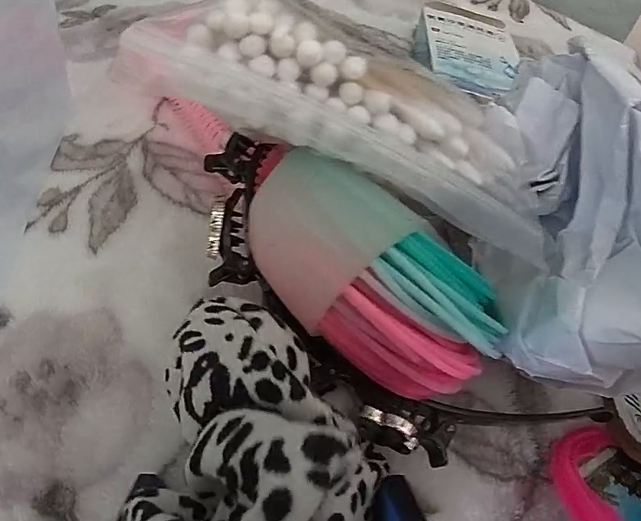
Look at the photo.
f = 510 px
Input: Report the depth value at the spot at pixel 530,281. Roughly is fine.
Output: 11 cm or so.
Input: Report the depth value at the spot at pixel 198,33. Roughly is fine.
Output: 8 cm or so.
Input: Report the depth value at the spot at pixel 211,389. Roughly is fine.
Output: 9 cm or so.
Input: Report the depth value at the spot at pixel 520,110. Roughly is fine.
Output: 10 cm or so.
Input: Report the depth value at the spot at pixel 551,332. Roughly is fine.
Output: 10 cm or so.
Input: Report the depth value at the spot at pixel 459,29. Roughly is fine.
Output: 20 cm or so.
